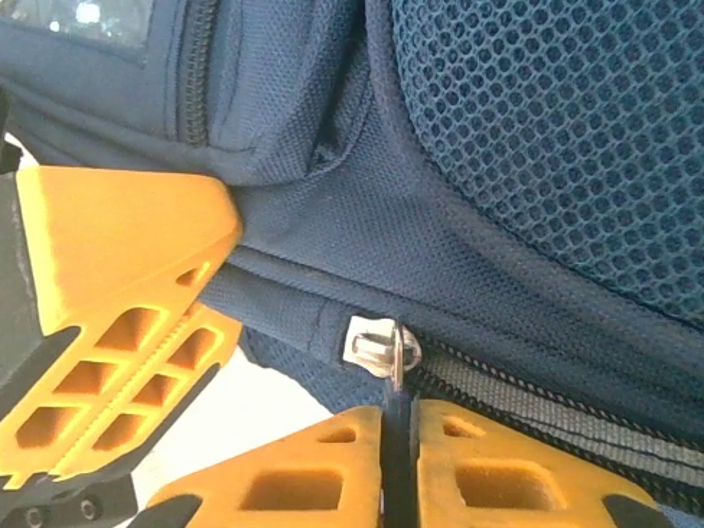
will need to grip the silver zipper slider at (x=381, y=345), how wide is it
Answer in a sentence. The width across the silver zipper slider at (x=381, y=345) works out to 15 millimeters.
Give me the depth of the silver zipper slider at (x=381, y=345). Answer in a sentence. In camera coordinates, the silver zipper slider at (x=381, y=345) has a depth of 101 millimeters.
